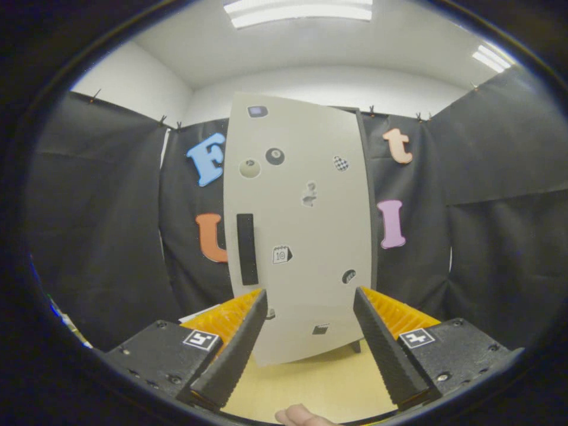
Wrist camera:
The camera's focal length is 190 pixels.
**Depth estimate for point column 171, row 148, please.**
Along the camera's viewing axis, point column 171, row 148 is 97.6 cm out.

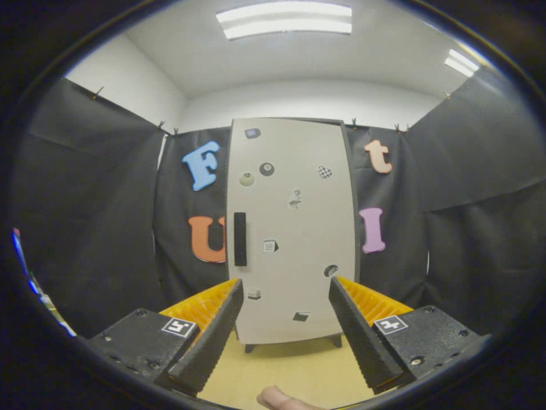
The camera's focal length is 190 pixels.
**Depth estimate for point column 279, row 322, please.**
Along the camera's viewing axis, point column 279, row 322 is 35.1 cm out.

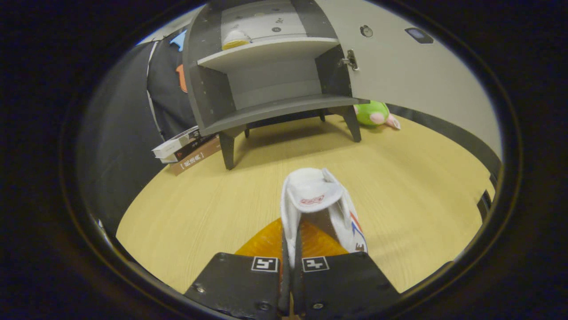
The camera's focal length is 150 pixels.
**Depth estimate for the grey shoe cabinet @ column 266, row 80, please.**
Along the camera's viewing axis, the grey shoe cabinet @ column 266, row 80 is 42.4 cm out.

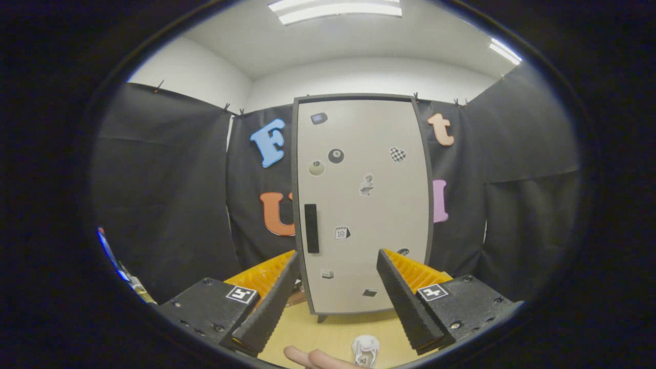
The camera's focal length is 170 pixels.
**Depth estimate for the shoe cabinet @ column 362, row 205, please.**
Along the camera's viewing axis, the shoe cabinet @ column 362, row 205 is 41.8 cm out.

